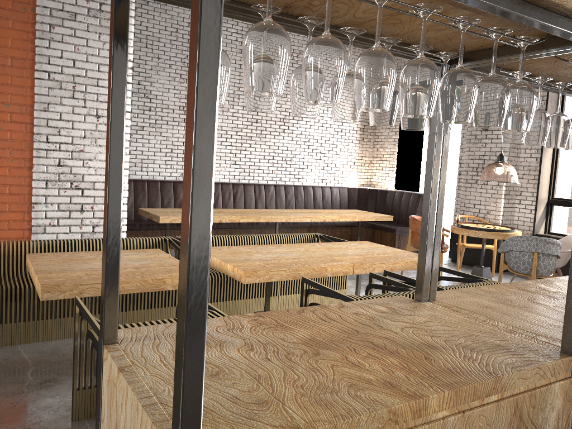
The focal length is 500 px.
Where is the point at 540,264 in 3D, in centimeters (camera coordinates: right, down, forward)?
(287, 68, 558)

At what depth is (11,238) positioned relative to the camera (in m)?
4.39

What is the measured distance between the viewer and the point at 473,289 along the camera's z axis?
7.16 ft

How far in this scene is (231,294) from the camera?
4.85 m

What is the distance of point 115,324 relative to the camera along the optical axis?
51.2 inches

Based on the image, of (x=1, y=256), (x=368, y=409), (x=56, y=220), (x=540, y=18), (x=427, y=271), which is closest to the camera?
(x=368, y=409)

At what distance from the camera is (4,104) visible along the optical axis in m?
4.26

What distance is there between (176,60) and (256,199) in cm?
280

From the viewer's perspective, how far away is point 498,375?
125 cm

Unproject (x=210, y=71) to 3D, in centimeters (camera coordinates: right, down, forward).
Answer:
(-12, -20, 76)

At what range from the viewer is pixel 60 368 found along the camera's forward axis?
3494 mm

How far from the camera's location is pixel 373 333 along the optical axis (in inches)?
59.6

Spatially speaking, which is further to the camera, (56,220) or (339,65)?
(56,220)

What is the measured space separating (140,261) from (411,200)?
6.81 metres

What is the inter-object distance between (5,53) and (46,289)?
2464 millimetres

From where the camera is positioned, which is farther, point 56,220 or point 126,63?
point 56,220

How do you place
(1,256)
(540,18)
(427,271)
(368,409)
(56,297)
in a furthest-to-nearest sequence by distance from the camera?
(1,256), (56,297), (427,271), (540,18), (368,409)

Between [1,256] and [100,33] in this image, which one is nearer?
[1,256]

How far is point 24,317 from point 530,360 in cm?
432

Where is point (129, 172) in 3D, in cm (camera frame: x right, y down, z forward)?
(-264, -53, 834)

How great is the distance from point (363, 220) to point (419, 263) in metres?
6.41

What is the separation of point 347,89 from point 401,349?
2.49 ft

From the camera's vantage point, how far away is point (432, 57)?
1.75 metres
